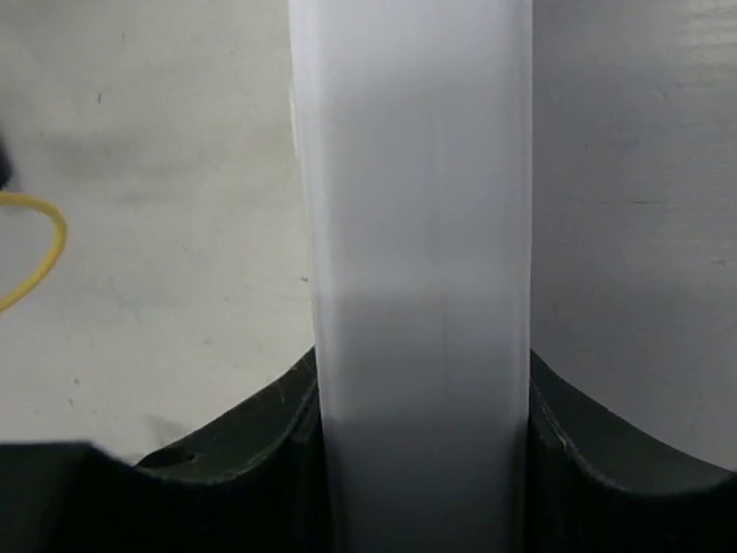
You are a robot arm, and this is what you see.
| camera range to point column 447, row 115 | 8 centimetres |
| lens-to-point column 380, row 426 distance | 9 centimetres |
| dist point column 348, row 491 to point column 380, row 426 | 1 centimetre |
